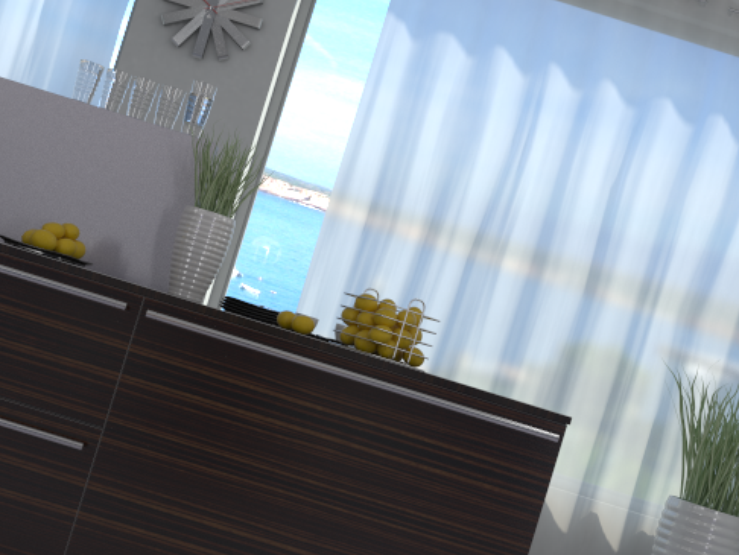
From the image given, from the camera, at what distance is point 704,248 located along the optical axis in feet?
22.2

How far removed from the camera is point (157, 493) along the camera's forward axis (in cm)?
327

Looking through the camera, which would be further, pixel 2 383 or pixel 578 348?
pixel 578 348

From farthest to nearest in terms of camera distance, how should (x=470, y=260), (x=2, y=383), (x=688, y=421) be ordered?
(x=470, y=260)
(x=688, y=421)
(x=2, y=383)

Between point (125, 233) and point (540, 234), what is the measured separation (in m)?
3.36

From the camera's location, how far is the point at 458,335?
675 centimetres

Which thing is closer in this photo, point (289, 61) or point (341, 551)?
point (341, 551)

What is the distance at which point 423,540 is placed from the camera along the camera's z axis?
3.29m

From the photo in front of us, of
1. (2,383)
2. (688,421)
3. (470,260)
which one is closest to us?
(2,383)

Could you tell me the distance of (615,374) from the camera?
6.74 metres

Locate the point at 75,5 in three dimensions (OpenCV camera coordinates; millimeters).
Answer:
(-1479, -1366, 6798)

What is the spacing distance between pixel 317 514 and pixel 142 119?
127 centimetres

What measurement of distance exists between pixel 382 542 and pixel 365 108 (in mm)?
3827

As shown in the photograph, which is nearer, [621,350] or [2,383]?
[2,383]

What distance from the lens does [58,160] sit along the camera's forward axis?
378cm

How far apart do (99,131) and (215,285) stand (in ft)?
10.3

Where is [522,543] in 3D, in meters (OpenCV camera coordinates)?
(0.38, 0.65, 3.30)

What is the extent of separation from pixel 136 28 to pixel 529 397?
106 inches

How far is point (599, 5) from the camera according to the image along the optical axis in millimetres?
6821

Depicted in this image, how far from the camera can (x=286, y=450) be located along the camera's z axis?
329 centimetres

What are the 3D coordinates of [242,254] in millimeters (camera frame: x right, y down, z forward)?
(-654, -116, 6933)

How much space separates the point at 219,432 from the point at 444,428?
1.81ft

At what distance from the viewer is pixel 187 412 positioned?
3.29 meters
